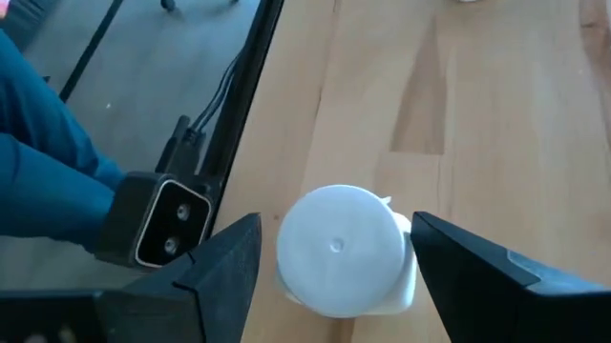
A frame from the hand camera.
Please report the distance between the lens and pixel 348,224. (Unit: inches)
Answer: 3.8 inches
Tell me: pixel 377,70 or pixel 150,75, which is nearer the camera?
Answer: pixel 377,70
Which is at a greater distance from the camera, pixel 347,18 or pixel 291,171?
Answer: pixel 347,18
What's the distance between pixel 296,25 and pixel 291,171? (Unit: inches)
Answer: 5.1 inches
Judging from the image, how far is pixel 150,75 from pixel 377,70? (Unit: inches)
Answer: 52.3 inches
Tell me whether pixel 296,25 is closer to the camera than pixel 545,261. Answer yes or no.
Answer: no
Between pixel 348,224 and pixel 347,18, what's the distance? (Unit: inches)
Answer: 7.9 inches
